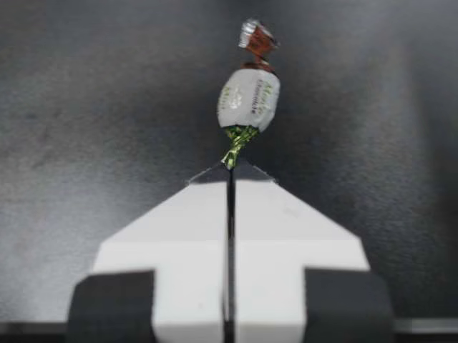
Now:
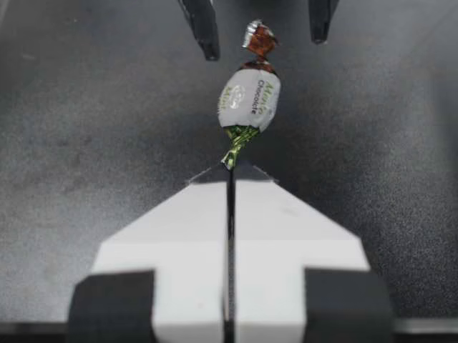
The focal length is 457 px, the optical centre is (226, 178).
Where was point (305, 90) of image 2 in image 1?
[278, 61]
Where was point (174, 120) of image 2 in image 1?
[146, 92]
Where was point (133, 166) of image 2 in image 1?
[104, 140]
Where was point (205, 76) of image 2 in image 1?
[177, 47]
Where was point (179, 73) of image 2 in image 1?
[150, 43]
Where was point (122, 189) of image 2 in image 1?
[93, 163]
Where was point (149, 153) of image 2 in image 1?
[121, 126]
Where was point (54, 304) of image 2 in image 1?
[26, 280]
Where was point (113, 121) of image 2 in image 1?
[83, 93]
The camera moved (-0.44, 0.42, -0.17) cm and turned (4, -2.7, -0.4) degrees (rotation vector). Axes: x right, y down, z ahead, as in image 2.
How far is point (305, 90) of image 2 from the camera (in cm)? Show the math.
Same point in image 1: (278, 61)
Lens distortion: small
With the camera's turn undone = (278, 61) rotated by (-4, 2.7, 0.4) degrees = (300, 94)
Shift in x = 300 - 305 = -5 px, too small to triangulate
Estimated depth ~ 42.0 cm
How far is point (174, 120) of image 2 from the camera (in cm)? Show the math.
Same point in image 1: (146, 92)
Lens distortion: small
With the camera's turn undone = (146, 92) rotated by (-4, 2.7, 0.4) degrees = (169, 125)
Shift in x = 169 - 174 = -5 px, too small to triangulate
Estimated depth ~ 42.5 cm
